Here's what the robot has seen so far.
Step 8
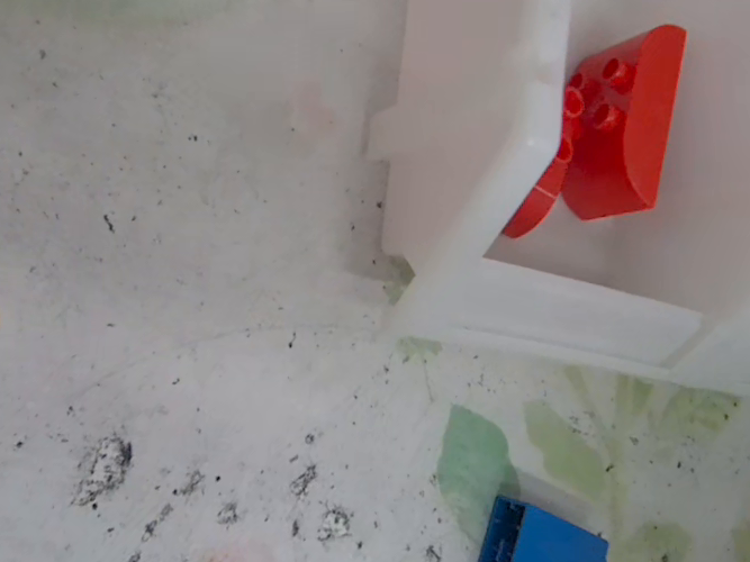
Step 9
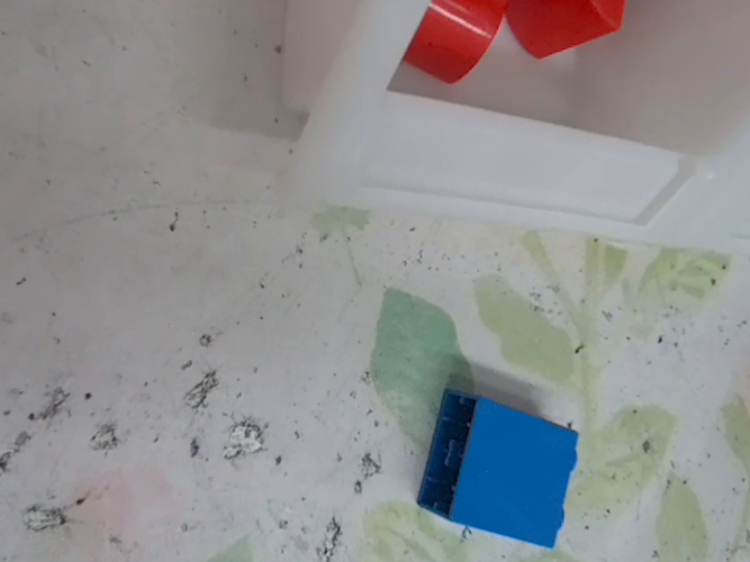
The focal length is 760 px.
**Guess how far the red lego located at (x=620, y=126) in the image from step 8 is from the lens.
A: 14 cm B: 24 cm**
B

